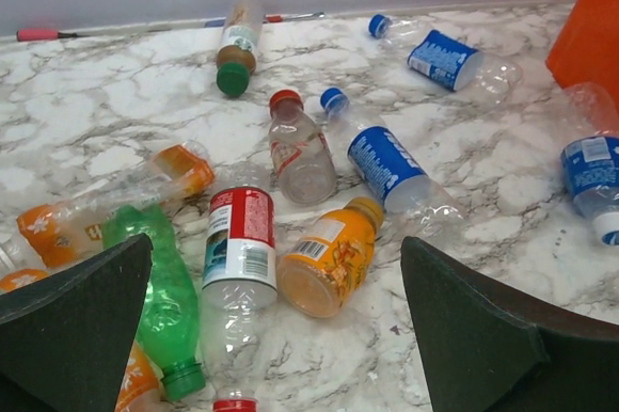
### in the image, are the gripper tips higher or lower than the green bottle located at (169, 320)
higher

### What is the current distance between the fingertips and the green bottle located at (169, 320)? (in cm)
20.6

